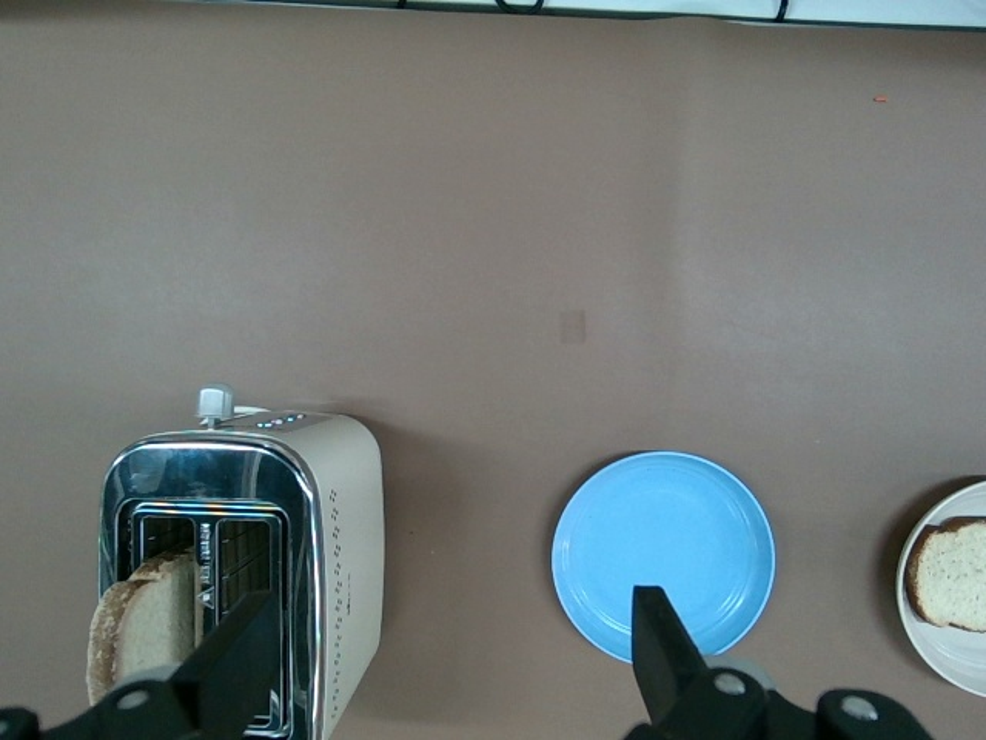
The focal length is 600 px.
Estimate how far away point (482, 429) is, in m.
0.56
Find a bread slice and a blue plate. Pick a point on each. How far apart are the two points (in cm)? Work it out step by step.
Bread slice: pixel (946, 561), depth ≈ 52.3 cm
Blue plate: pixel (669, 520), depth ≈ 54.6 cm
Difference in the image plane ≈ 24.2 cm
Depth difference = 54.6 − 52.3 = 2.3 cm
Distance = √(difference in the image plane² + depth difference²) = √(24.2² + 2.3²) = 24.3 cm
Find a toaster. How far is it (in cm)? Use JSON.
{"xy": [271, 494], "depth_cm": 38.7}
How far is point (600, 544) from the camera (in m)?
0.55
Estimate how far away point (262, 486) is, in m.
0.39
